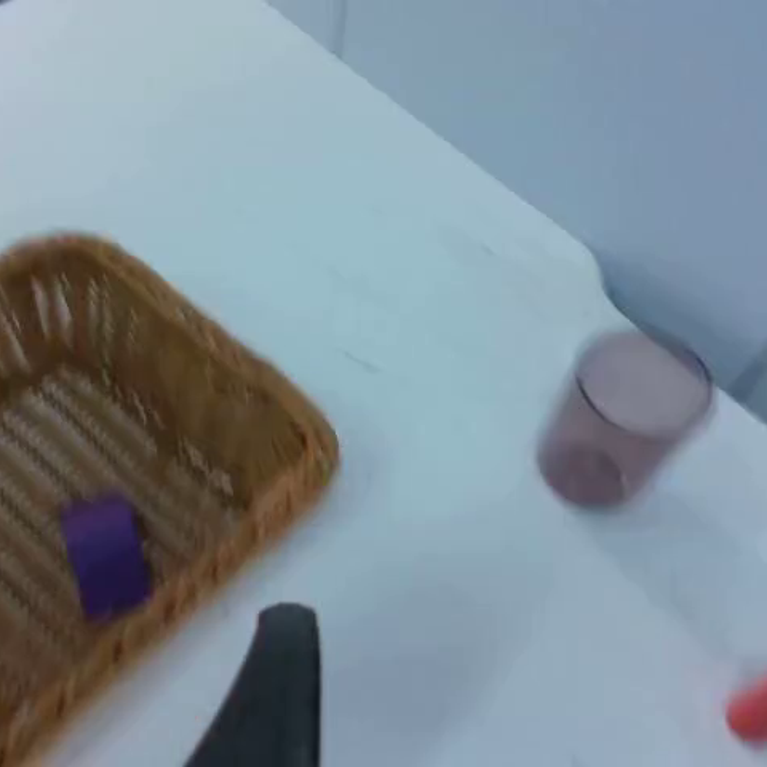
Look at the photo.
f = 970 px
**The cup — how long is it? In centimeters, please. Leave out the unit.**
10.0

